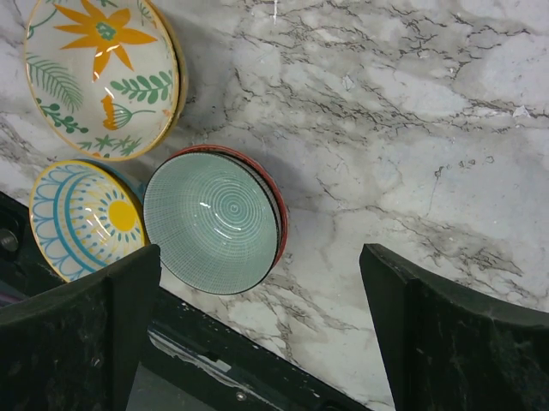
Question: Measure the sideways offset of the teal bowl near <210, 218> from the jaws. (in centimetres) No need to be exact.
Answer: 5 centimetres to the left.

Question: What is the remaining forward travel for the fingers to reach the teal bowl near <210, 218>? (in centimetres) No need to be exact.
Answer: 10 centimetres.

